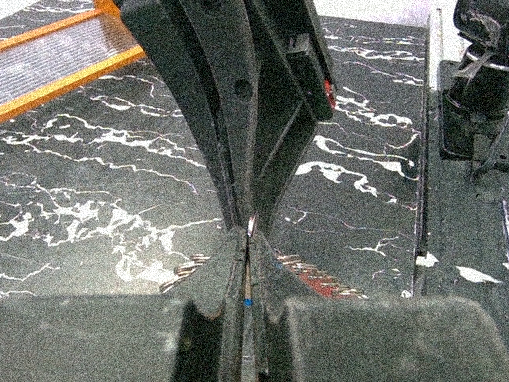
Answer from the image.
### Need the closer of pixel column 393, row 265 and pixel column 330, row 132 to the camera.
pixel column 393, row 265

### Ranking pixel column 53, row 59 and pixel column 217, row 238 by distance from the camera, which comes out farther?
pixel column 53, row 59

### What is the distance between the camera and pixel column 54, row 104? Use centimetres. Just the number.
41.5

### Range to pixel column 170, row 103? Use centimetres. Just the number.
41.2

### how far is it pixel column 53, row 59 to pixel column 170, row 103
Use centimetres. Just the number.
20.1

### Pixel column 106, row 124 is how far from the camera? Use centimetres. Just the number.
38.7

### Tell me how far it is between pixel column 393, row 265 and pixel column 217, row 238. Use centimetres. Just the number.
13.8

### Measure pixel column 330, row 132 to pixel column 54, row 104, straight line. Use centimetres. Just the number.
33.1

